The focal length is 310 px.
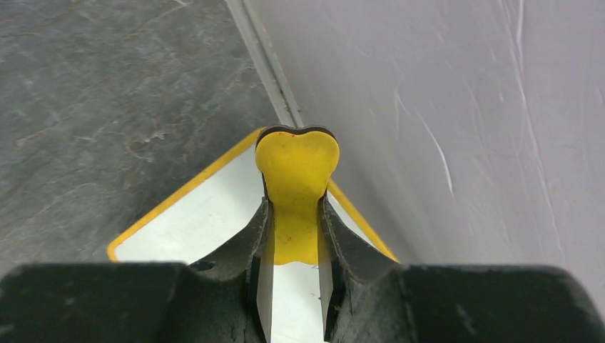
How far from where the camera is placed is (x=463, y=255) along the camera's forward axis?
0.280 m

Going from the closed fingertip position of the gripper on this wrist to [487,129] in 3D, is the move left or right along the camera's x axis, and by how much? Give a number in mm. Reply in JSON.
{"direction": "right", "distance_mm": 126}

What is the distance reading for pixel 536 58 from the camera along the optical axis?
6.41 inches

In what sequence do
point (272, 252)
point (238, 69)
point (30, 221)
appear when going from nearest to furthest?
point (272, 252)
point (30, 221)
point (238, 69)

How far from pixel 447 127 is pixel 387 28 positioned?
88 mm

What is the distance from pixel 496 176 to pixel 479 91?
0.062 meters

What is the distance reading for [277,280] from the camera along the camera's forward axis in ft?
0.807

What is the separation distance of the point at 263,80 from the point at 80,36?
175mm

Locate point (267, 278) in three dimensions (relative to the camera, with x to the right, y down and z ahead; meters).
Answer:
(-0.012, 0.036, 0.105)

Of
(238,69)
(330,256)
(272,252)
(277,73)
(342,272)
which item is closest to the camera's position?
(342,272)

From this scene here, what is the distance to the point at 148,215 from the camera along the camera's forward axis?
239 millimetres

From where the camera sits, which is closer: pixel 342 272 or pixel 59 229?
pixel 342 272

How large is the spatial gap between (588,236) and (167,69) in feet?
1.177

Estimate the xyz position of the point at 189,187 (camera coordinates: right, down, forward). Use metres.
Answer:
(-0.080, 0.011, 0.221)

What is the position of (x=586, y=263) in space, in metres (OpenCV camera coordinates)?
(0.178, 0.057, 0.191)

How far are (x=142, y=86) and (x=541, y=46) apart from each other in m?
0.313

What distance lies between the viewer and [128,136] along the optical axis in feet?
0.968

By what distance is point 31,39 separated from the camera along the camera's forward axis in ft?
0.859

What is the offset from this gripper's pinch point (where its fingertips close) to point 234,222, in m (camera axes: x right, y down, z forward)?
(-0.047, 0.020, 0.076)

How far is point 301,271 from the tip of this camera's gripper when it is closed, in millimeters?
107

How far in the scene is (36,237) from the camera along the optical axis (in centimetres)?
26.8

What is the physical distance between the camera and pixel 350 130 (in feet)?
1.113

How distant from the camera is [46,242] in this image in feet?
0.888

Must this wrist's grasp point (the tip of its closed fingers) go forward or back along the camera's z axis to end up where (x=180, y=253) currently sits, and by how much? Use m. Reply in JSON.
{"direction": "forward", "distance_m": 0.098}

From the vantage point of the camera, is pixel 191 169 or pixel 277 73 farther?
pixel 277 73

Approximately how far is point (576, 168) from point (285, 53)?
11.76 inches

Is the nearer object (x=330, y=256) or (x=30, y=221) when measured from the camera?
(x=330, y=256)
